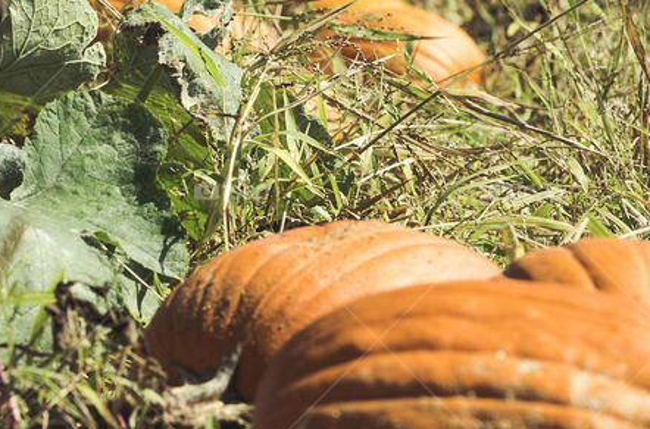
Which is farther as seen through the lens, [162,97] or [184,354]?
[162,97]

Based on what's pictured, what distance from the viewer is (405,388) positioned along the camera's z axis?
4.93 ft

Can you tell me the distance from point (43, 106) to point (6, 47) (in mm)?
153

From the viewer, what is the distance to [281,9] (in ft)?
10.8

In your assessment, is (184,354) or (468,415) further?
(184,354)

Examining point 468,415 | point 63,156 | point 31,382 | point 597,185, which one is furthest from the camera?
point 597,185

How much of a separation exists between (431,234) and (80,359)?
73 centimetres

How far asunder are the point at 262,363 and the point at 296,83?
0.95 meters

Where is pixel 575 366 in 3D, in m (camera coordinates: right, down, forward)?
(0.30, 0.18, 1.49)

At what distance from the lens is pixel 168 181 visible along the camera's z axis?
92.5 inches

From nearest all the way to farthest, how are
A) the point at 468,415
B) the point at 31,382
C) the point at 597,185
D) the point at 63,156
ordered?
1. the point at 468,415
2. the point at 31,382
3. the point at 63,156
4. the point at 597,185

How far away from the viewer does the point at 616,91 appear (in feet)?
9.91

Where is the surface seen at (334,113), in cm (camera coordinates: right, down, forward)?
(2, -24, 292)

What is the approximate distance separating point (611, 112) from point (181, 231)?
116 centimetres

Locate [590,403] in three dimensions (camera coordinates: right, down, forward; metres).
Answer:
(0.31, 0.22, 1.46)

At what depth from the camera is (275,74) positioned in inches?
103

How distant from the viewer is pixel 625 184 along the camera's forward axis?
2.66 m

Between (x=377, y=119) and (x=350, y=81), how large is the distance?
193mm

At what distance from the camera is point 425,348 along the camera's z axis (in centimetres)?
154

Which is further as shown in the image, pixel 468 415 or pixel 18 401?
pixel 18 401

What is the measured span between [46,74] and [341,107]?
0.65m

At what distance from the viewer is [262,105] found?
258 centimetres

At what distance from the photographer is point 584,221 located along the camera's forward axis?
7.64 ft
